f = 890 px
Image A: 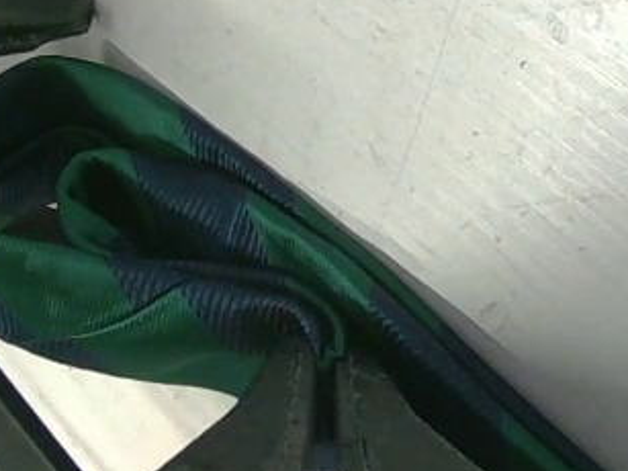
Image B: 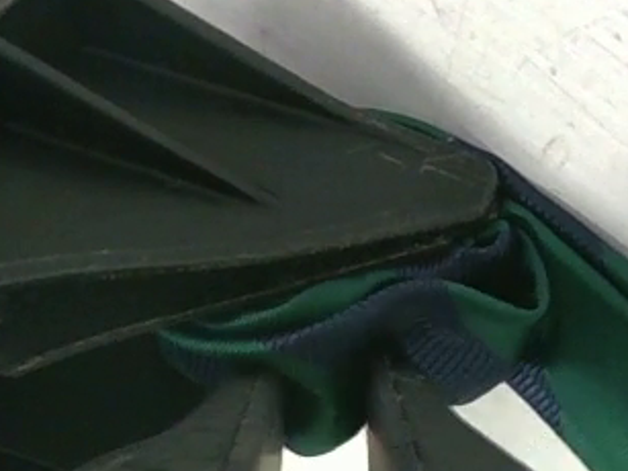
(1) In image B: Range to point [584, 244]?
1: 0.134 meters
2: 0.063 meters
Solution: 1
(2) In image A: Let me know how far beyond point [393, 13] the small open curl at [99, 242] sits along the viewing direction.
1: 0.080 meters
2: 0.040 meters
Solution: 2
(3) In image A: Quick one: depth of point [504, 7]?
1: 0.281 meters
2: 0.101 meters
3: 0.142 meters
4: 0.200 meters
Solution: 2
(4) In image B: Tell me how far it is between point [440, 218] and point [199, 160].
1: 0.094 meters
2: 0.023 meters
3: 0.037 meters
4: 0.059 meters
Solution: 3
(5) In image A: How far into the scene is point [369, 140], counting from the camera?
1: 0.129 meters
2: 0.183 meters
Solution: 1
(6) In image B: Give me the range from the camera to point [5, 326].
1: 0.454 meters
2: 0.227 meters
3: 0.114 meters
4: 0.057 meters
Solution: 3
